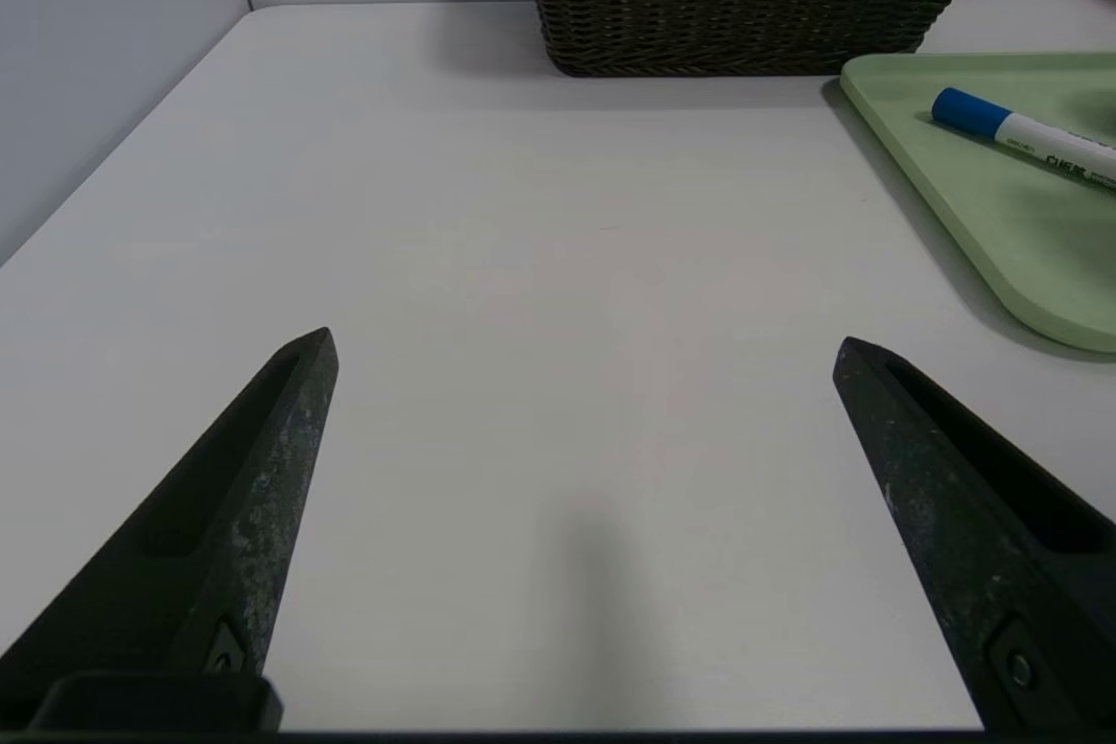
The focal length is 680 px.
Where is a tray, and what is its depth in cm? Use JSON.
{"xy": [1078, 272], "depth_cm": 27.4}
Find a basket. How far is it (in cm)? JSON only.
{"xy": [613, 31], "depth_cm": 40.7}
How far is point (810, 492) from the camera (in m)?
0.20
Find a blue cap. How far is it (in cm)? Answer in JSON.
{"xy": [962, 110], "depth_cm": 35.7}
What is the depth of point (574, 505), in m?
0.20
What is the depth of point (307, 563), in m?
0.19
